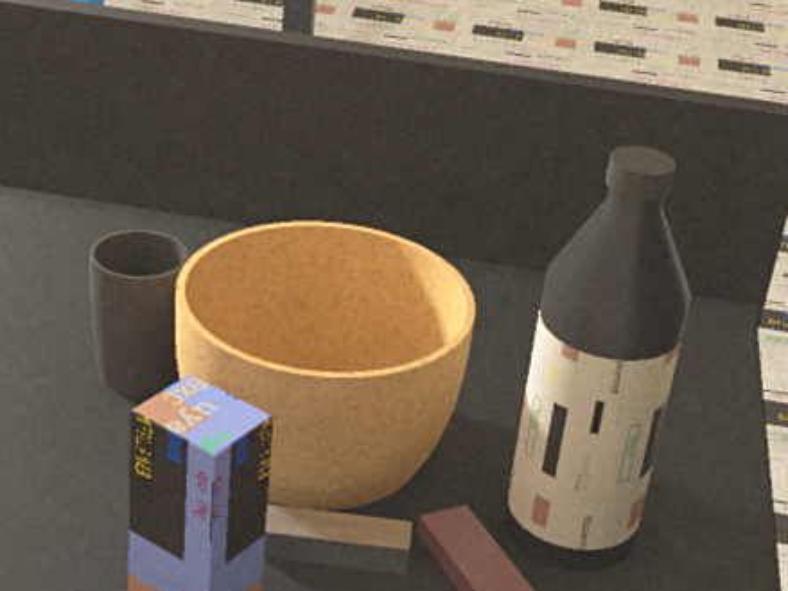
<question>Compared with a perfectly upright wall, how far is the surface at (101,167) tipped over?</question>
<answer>about 0 degrees</answer>
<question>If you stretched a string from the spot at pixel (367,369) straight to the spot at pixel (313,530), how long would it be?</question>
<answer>about 158 mm</answer>
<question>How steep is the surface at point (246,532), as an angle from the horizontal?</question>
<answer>about 90 degrees</answer>
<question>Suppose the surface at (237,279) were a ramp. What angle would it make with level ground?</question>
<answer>about 87 degrees</answer>
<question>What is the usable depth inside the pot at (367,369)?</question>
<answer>about 94 mm</answer>
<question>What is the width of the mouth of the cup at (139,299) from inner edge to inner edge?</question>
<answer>about 51 mm</answer>
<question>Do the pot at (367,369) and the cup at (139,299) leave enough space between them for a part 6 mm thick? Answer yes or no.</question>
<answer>yes</answer>
